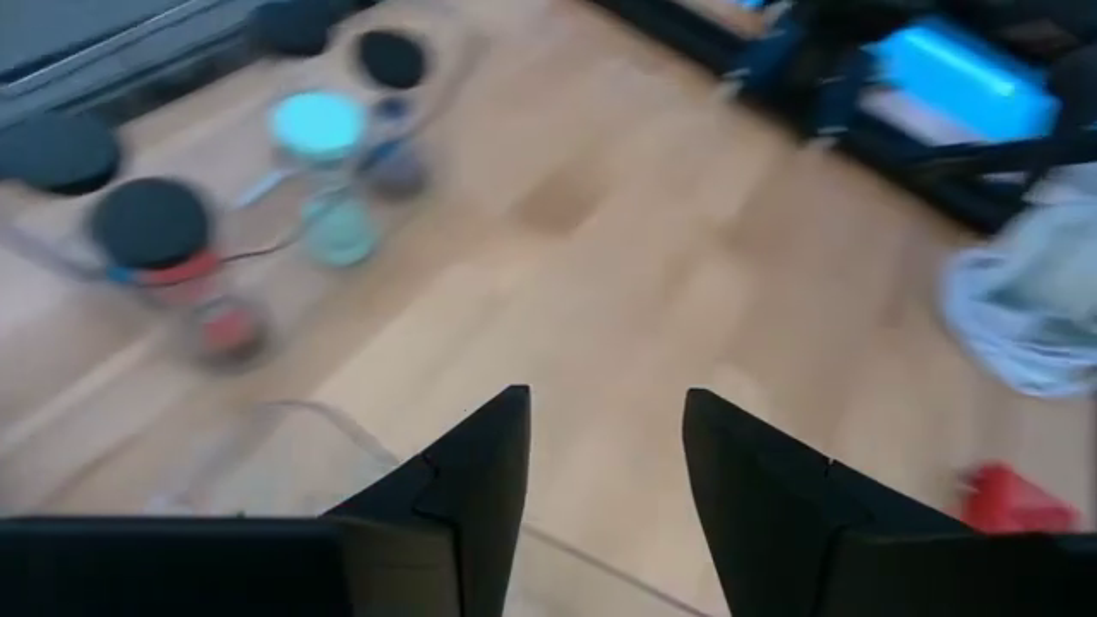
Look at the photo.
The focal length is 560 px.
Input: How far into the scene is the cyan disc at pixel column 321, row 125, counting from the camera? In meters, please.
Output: I'd say 0.285 m.
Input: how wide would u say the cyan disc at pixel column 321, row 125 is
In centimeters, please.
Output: The cyan disc at pixel column 321, row 125: about 4.5 cm.
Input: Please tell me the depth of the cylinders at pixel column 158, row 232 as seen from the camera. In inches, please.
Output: Roughly 9.0 in.
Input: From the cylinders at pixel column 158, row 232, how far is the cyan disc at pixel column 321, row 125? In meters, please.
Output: About 0.096 m apart.
